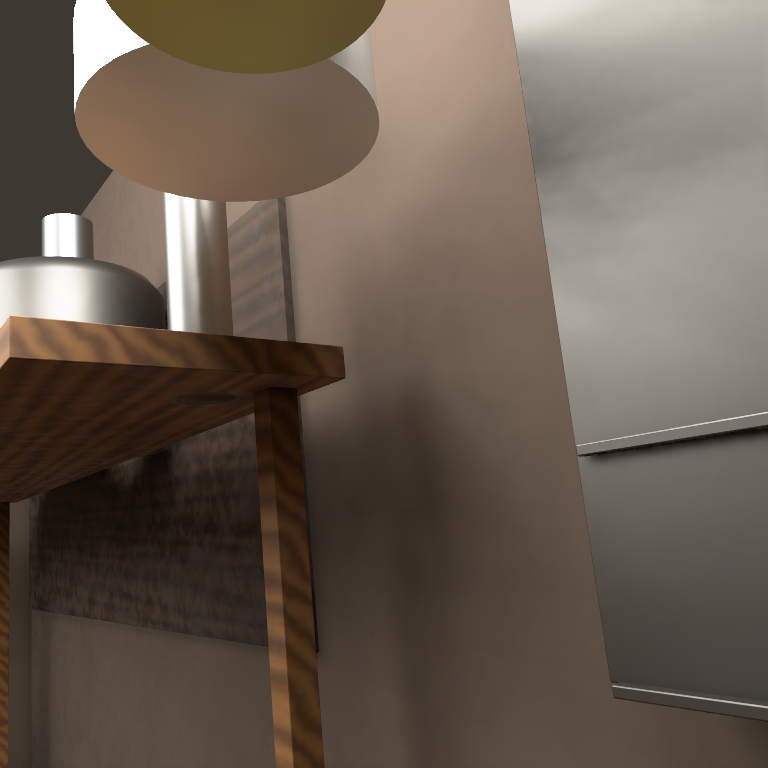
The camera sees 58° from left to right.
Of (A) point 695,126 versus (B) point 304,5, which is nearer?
(A) point 695,126

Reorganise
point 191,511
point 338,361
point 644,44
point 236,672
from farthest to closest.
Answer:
point 191,511, point 236,672, point 338,361, point 644,44

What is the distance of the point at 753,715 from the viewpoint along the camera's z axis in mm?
538

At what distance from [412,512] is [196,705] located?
93.7 centimetres

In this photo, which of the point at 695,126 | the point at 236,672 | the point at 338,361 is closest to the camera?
the point at 695,126

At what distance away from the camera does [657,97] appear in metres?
0.638

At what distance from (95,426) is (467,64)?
861 millimetres

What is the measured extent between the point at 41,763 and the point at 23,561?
79.4cm

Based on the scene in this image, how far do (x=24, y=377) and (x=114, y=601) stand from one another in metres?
1.433

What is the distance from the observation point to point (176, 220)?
3.592ft

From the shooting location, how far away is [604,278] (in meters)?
0.674

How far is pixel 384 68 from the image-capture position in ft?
3.856

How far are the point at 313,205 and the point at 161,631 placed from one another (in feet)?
3.921

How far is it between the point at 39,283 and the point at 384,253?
837 millimetres

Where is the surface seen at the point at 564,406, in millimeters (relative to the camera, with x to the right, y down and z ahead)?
(221, 28, 856)

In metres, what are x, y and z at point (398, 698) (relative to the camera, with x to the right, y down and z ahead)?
(0.022, 0.484, 1.075)

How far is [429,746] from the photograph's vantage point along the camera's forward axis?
40.03 inches

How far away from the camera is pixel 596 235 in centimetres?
68.3

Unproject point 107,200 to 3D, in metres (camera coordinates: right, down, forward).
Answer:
(-0.939, -0.623, 2.372)

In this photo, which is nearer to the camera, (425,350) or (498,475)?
(498,475)

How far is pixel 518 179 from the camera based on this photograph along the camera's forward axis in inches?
36.64

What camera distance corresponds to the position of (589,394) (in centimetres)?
68.2

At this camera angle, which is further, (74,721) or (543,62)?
(74,721)
